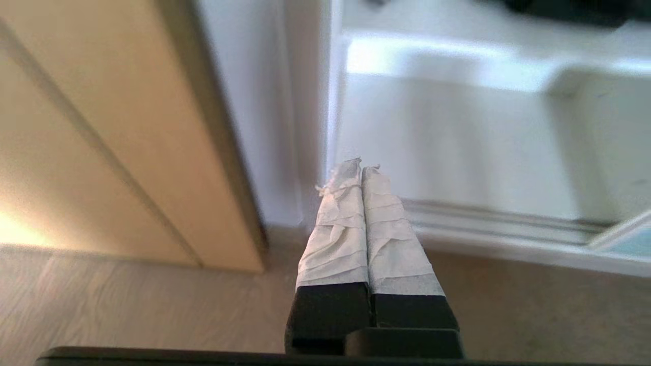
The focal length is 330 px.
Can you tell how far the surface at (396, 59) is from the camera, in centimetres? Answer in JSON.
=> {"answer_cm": 110.2}
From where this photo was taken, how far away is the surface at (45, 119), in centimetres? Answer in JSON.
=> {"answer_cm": 39.6}
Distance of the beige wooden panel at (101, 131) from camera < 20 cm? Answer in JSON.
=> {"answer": false}
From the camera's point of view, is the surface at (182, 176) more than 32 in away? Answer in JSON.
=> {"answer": false}
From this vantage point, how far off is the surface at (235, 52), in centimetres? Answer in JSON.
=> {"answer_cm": 42.1}
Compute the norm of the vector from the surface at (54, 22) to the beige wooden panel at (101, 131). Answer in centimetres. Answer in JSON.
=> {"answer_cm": 14.8}
